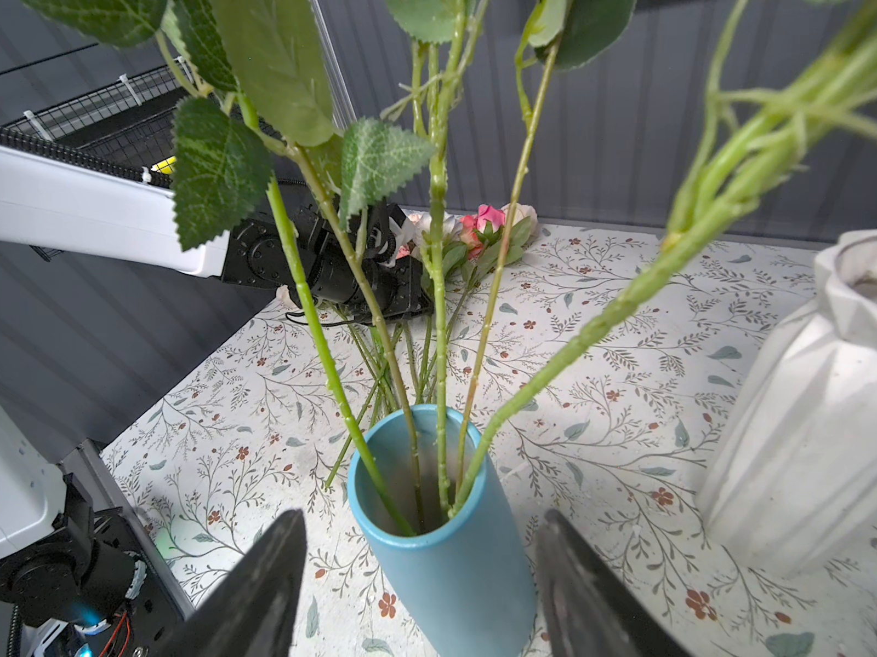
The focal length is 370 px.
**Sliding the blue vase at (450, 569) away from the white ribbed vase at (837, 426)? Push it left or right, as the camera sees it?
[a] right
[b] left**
b

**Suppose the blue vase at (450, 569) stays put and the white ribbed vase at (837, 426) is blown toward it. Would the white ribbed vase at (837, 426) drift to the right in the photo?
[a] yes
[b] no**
b

